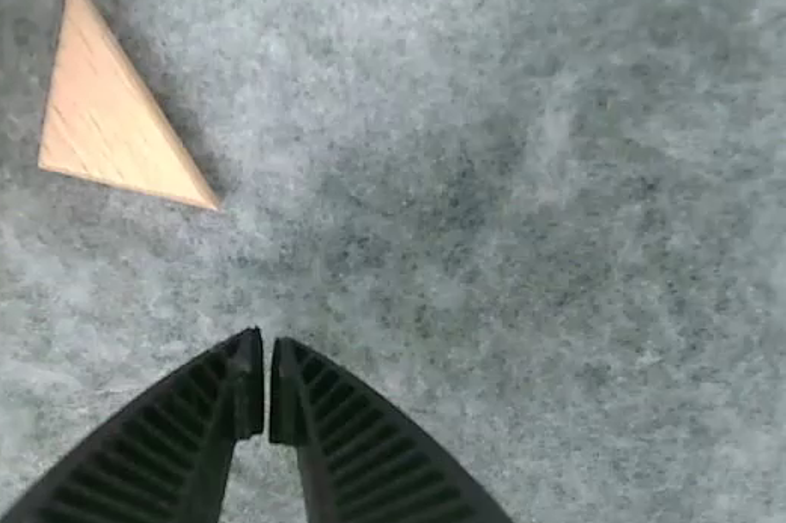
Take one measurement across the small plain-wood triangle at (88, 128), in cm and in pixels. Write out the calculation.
Real span ≈ 2.5 cm
Endpoints: (38, 161), (149, 90)
Span in pixels = √((149 - 38)² + (161 - 90)²) = 132 px
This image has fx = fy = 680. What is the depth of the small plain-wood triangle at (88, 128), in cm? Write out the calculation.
Distance from the camera = focal length · real span / span in pixels = 680 · 2.5 / 132 = 12.9 cm
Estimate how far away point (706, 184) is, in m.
0.137
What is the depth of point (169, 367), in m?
0.141
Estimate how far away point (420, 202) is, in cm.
13.7
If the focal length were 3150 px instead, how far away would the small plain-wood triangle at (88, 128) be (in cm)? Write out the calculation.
Distance from the camera = focal length · real span / span in pixels = 3150 · 2.5 / 132 = 59.7 cm
